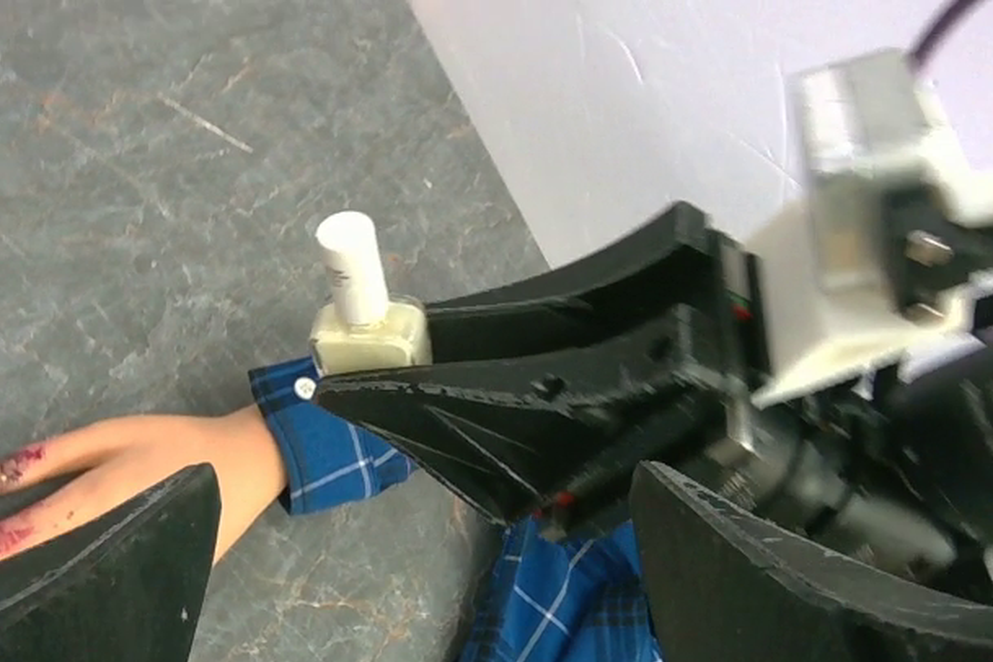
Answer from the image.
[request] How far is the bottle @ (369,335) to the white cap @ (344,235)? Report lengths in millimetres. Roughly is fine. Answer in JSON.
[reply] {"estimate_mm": 34}
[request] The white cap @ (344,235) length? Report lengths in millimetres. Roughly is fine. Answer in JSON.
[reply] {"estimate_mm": 33}
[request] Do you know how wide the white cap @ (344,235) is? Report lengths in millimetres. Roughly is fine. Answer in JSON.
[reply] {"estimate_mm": 15}
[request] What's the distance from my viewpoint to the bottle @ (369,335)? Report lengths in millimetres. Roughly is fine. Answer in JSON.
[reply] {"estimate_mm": 212}
